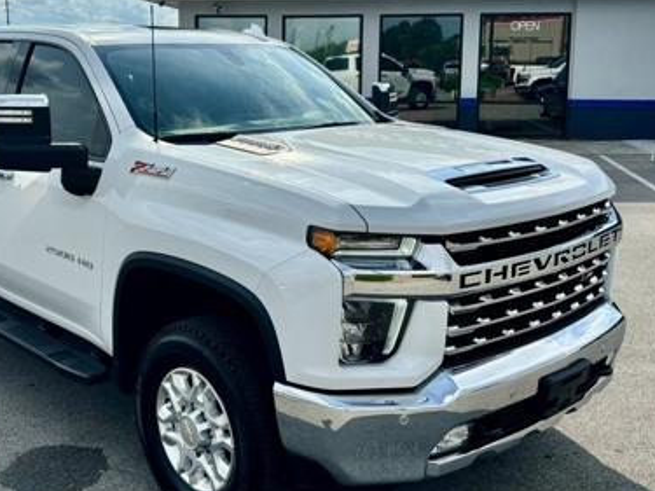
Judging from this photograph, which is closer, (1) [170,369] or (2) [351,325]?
(2) [351,325]

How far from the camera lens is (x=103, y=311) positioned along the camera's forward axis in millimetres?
3570

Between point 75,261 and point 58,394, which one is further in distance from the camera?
point 58,394

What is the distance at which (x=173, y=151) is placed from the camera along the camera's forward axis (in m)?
3.29

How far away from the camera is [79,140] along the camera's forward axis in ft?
12.3

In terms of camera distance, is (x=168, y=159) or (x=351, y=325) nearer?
(x=351, y=325)

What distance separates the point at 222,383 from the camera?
9.89 ft

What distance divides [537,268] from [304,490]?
114cm

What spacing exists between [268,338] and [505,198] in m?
0.96

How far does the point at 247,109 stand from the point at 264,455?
1.69 metres

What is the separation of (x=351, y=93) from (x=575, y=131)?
13.4 m

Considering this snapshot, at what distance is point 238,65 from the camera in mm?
4259

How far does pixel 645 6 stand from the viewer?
16.5 metres

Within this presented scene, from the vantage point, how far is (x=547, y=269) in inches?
126

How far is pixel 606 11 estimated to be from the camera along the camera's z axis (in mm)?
16542

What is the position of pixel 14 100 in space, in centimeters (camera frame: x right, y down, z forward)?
(-119, -55, 309)

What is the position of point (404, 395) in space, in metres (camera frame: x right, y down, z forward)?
(0.24, 0.48, 2.78)

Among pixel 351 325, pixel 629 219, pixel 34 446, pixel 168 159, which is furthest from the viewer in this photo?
pixel 629 219

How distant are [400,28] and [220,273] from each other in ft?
48.7

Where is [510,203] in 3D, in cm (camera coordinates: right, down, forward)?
(63, -15, 297)

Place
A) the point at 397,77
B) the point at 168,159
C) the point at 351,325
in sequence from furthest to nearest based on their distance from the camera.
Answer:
the point at 397,77 → the point at 168,159 → the point at 351,325

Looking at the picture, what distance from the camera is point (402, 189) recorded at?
2.85 meters

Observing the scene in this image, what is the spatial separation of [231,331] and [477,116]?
14.9 m
